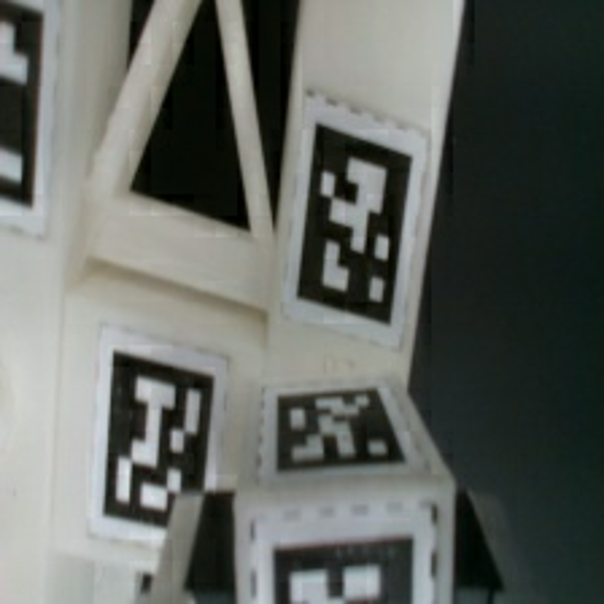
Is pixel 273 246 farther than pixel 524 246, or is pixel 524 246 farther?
pixel 524 246

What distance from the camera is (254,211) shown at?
9.7 cm

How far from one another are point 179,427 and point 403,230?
5.4 cm

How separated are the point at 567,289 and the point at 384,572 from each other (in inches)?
6.74

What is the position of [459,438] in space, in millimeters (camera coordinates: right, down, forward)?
(69, 36, 193)

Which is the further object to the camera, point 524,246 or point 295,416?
point 524,246

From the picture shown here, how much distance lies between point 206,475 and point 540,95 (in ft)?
0.542

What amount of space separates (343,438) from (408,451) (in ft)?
0.033

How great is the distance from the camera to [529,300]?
0.191 m

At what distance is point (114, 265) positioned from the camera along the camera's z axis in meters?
0.095

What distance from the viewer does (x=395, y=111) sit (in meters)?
0.089

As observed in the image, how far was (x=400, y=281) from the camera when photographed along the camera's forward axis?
0.305 feet

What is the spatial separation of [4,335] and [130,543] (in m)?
0.035

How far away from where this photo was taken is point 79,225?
9.0cm

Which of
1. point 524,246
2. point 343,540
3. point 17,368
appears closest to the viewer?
point 343,540

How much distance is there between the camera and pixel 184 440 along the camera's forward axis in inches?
3.64

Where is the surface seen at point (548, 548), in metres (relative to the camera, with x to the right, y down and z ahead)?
(0.117, 0.069, 0.207)

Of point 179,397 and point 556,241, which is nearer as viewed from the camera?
point 179,397

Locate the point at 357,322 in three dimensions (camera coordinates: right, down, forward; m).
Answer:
(0.011, 0.003, 0.093)

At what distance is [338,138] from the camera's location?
0.290 ft

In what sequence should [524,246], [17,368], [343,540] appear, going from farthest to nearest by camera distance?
1. [524,246]
2. [17,368]
3. [343,540]

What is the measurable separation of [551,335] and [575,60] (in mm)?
68

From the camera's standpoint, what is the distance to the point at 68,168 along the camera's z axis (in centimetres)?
8.4
